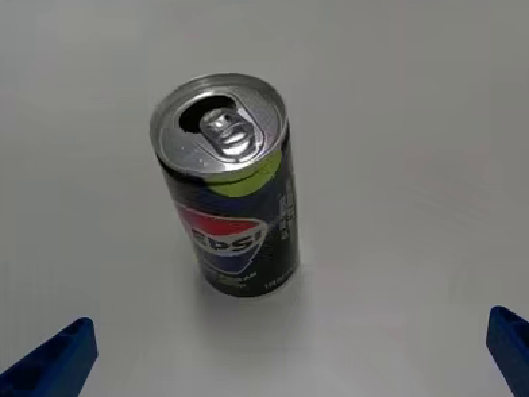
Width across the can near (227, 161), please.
46mm

